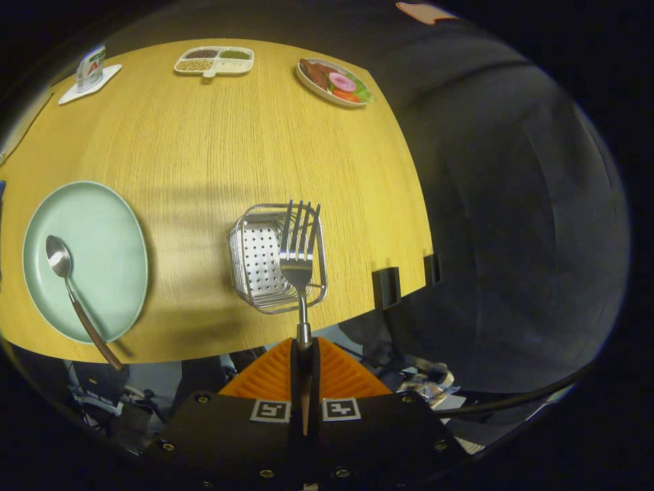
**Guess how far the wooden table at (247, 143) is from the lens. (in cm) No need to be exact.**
28 cm.

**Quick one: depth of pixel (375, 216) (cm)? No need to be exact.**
41 cm.

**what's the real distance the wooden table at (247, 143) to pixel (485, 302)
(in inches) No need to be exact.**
27 in.

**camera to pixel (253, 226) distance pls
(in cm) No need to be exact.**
25 cm.

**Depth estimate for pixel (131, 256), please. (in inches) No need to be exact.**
7 in.

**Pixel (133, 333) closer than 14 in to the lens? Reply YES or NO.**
YES.

